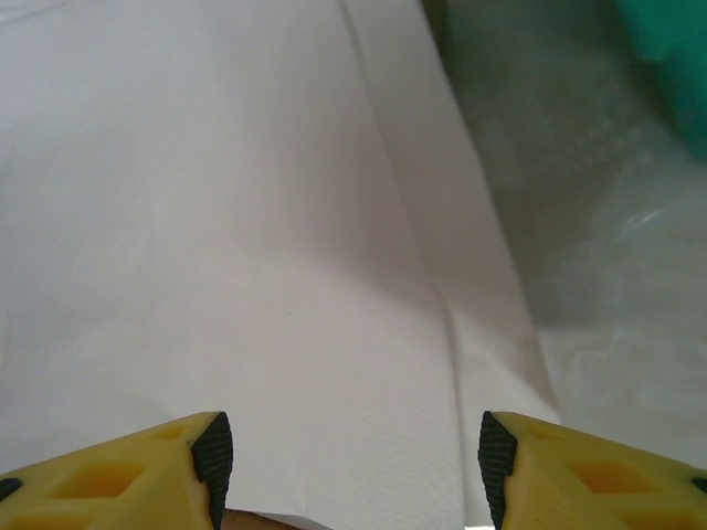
If I'm looking through this camera, how far away is point (183, 399)?
A. 0.108 m
B. 0.224 m
Answer: B
If I'm looking through this camera, how far away is point (404, 173)?
A. 0.108 m
B. 0.182 m
Answer: B
If I'm looking through this camera, how far away is point (143, 326)?
A. 0.229 m
B. 0.110 m
C. 0.159 m
Answer: A
If I'm looking through this camera, how far away is point (419, 212)?
A. 0.182 m
B. 0.096 m
C. 0.343 m
D. 0.051 m
Answer: A
If I'm looking through this camera, how far away is point (600, 366)?
A. 0.165 m
B. 0.248 m
Answer: A
If I'm looking through this camera, how far away is point (48, 134)?
A. 0.240 m
B. 0.110 m
C. 0.523 m
Answer: A
